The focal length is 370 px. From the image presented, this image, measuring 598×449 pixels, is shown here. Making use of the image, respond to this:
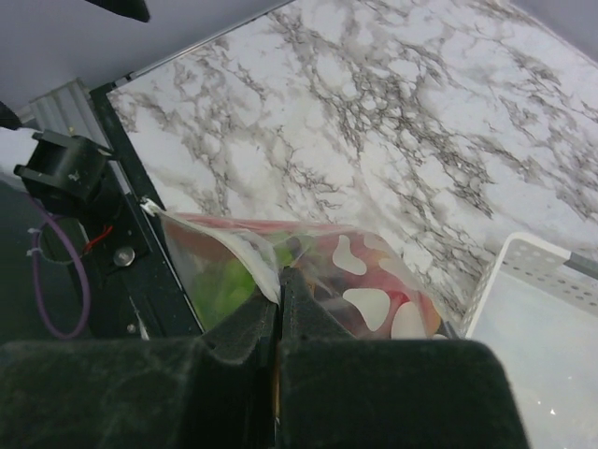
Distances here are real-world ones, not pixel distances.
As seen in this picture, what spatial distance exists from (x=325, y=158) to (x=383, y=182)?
0.311 feet

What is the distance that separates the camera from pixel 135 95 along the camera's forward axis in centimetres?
64.0

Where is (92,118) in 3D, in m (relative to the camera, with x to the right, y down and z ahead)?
(-0.361, -0.187, 0.624)

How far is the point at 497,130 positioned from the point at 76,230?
651 mm

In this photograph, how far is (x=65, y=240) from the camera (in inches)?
16.62

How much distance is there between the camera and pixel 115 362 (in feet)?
0.11

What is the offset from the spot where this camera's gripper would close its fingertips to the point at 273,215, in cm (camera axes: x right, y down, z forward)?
(-3.5, -3.6, 37.6)

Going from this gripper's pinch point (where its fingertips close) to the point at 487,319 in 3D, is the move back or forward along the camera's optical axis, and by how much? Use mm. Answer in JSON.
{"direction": "forward", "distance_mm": 296}

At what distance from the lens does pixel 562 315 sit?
17.31 inches

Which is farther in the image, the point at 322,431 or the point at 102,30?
the point at 102,30

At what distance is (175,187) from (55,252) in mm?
193

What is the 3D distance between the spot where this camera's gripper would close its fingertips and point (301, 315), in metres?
0.06

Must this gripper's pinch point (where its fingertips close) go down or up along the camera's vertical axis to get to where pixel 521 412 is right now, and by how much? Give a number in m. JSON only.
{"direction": "down", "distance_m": 0.186}

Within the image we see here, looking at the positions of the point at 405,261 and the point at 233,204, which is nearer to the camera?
the point at 405,261

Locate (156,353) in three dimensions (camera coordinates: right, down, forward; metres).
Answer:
(-0.013, 0.012, 0.033)

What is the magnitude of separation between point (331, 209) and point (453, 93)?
28.8cm

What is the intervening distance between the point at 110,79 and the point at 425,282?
0.67 meters

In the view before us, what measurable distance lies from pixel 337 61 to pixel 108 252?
18.97 inches

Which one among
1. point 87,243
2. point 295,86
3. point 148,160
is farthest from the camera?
point 295,86

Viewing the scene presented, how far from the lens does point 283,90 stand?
24.33 inches

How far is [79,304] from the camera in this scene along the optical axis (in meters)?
0.49

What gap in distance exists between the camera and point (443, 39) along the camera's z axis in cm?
63.9

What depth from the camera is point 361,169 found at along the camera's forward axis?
0.55 metres

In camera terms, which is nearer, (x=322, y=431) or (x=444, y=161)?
(x=322, y=431)

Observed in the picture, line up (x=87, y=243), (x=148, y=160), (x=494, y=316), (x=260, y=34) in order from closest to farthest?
(x=494, y=316) → (x=87, y=243) → (x=148, y=160) → (x=260, y=34)

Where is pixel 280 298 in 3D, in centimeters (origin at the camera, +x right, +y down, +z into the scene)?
(-0.6, 2.1, 10.8)

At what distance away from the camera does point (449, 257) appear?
0.48m
